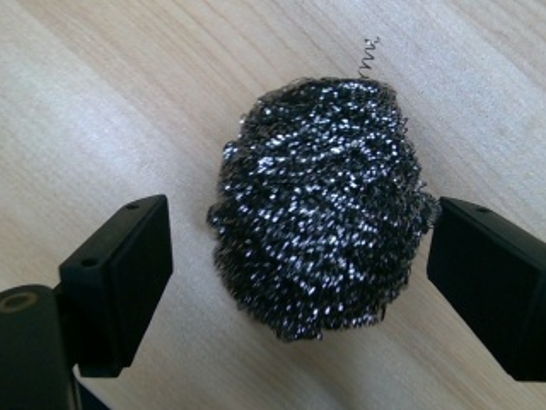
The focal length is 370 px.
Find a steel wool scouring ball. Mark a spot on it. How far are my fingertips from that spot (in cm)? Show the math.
Where the fingertips would meet: at (298, 226), depth: about 11.2 cm
Steel wool scouring ball: at (323, 214), depth: about 8.0 cm
Forward = object depth - fingertip depth = 8.0 - 11.2 = -3.2 cm
Right of the fingertips: about 0.3 cm
Down from the fingertips: about -0.4 cm
Straight-line distance = sqrt(forward^2 + right^2 + down^2) = sqrt((-3.2)^2 + 0.3^2 + (-0.4)^2) = 3.2 cm
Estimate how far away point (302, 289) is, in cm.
8.4
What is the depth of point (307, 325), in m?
0.09
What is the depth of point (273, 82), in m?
0.12
